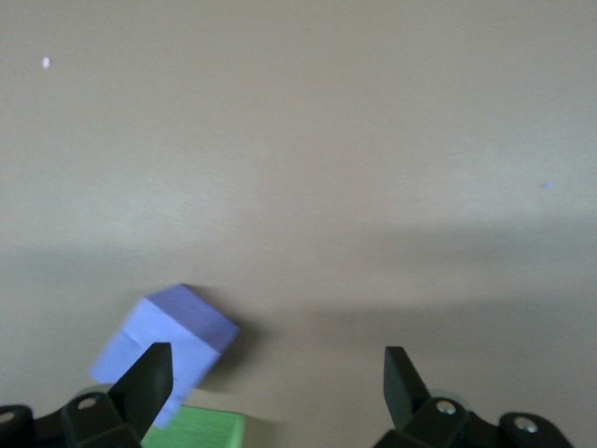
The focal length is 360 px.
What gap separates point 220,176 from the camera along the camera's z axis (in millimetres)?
283

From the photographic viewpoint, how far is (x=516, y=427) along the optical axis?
0.094 metres

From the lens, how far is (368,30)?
10.92 inches

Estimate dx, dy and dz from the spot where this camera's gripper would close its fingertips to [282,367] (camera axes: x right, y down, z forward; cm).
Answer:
(-0.5, 4.6, 11.7)

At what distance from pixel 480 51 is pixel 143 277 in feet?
1.034

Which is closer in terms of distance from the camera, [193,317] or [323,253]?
[193,317]

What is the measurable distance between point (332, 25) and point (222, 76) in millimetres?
94

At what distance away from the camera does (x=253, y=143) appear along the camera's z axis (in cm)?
28.2

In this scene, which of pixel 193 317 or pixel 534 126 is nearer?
pixel 193 317

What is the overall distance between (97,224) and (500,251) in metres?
0.315

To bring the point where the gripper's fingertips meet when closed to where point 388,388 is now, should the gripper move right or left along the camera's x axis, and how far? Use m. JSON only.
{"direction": "right", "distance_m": 0.045}

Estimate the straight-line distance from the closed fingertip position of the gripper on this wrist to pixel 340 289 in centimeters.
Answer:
12.2

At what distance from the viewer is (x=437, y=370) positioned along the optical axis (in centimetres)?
27.5

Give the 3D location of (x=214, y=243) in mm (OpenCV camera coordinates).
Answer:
(-68, 12, 283)

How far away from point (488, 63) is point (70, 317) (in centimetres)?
38.4

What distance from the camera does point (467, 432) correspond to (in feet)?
0.321

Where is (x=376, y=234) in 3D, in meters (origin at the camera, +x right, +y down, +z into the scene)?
(0.057, 0.005, 0.277)

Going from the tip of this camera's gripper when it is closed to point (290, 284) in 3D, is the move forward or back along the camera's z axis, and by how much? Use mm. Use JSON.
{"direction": "forward", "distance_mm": 116}

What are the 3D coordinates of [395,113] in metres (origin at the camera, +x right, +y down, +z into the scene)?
(0.072, -0.088, 0.276)

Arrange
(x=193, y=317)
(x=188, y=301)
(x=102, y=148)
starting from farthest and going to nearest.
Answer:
(x=102, y=148) → (x=188, y=301) → (x=193, y=317)

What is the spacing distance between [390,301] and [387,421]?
0.304 ft

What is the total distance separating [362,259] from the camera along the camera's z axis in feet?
0.912

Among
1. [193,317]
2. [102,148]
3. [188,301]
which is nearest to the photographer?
[193,317]

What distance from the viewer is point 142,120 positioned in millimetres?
285

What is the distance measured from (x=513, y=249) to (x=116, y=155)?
0.318 metres

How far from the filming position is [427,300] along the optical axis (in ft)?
0.904
